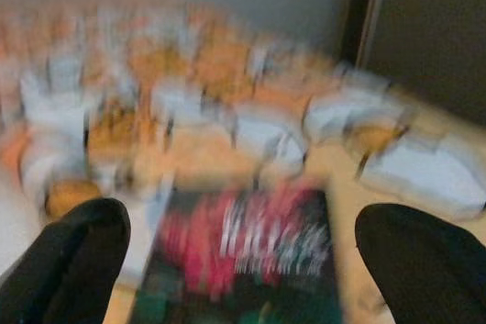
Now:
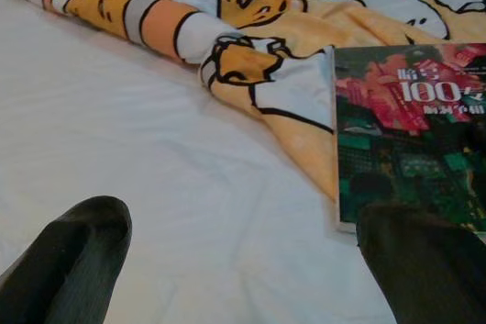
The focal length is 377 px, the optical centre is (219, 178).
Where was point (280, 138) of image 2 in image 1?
hidden
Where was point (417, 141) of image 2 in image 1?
[215, 309]
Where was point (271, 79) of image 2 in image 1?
hidden
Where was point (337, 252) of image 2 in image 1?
out of view
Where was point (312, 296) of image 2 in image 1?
out of view
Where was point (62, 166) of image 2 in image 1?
out of view
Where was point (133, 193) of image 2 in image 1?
out of view
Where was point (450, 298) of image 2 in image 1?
on the gripper
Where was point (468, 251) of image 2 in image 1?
on the gripper
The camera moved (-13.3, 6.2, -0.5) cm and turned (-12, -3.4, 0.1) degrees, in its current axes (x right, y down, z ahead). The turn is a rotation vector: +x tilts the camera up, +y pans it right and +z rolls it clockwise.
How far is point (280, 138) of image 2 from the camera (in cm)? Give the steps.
In image 1: hidden, so can't triangulate
Depth ≈ 29.9 cm
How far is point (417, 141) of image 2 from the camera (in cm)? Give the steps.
In image 1: (215, 309)
Lens distortion: small
Without the rotation = (215, 309) rotated by (12, 3.4, -0.1) degrees = (237, 225)
Disparity in x = 237 - 417 = -180 px
Pixels from centre = 237 - 219 = 18 px
Depth = (focal length × move right - pixels from centre × move ahead) / disparity = (377 × (-13.3) - 18 × (-0.5)) / (-180) = (-5014.1 - (-9)) / (-180) = -5005.1 / (-180) = 27.8 cm
